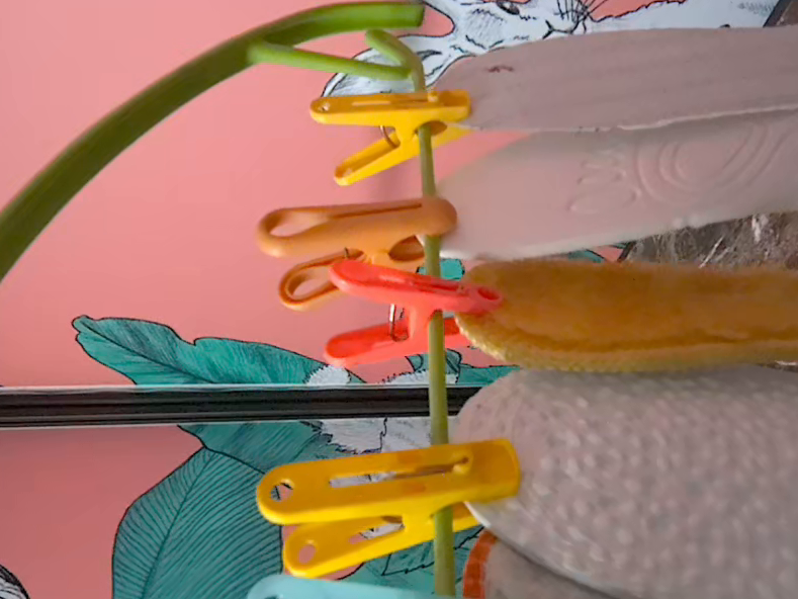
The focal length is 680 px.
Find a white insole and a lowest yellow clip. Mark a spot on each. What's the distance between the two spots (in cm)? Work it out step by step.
White insole: pixel (767, 501), depth ≈ 15.3 cm
Lowest yellow clip: pixel (362, 505), depth ≈ 14.2 cm
Gap across the image ≈ 8.9 cm
Depth gap = 15.3 - 14.2 = 1.1 cm
Total distance = √(gap across the image² + depth gap²) = √(8.9² + 1.1²) = 9.0 cm
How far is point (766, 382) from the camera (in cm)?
18.2
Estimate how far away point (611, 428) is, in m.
0.165
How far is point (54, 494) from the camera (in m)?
0.803
